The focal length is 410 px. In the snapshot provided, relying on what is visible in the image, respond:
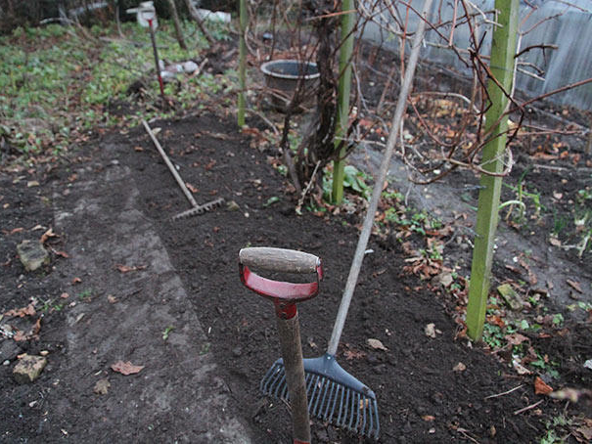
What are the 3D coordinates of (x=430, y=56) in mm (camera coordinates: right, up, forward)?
(2264, 2808, 7057)

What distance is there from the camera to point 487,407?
1.89m

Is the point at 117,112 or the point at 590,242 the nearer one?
the point at 590,242

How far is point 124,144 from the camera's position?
4.61 meters

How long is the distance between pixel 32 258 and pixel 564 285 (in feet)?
11.9

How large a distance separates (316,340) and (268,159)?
2.45 meters

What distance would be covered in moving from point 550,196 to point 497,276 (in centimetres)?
157

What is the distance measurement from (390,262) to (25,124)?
4.56 metres

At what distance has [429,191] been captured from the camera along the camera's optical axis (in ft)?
13.0

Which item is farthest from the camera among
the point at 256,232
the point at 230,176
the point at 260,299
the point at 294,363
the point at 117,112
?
the point at 117,112

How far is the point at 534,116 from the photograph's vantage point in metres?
5.44

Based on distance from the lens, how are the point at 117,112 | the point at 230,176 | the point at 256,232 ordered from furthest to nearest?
the point at 117,112
the point at 230,176
the point at 256,232

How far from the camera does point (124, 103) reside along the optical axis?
221 inches

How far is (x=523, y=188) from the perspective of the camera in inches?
158

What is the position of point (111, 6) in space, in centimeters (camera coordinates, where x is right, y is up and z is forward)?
(-442, 516, 966)

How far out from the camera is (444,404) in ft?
6.23

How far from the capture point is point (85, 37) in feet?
27.7

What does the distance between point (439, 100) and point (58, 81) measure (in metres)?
5.80

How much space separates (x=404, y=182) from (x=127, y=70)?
508 centimetres

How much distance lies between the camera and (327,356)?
1775 mm

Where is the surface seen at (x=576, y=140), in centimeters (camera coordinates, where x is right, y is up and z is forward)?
(326, 95, 491)

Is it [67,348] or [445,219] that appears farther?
[445,219]

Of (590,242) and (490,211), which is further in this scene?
(590,242)
